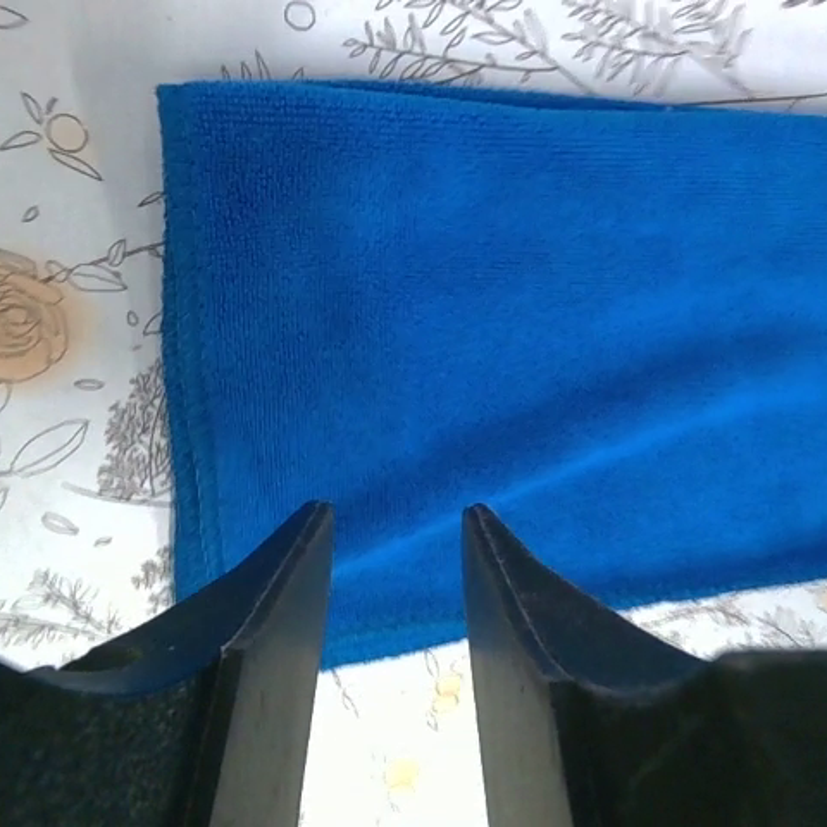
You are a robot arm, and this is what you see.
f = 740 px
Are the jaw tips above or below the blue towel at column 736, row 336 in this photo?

Below.

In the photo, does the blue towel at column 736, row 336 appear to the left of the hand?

No.

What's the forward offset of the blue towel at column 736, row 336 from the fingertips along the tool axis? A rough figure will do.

Around 7 cm.

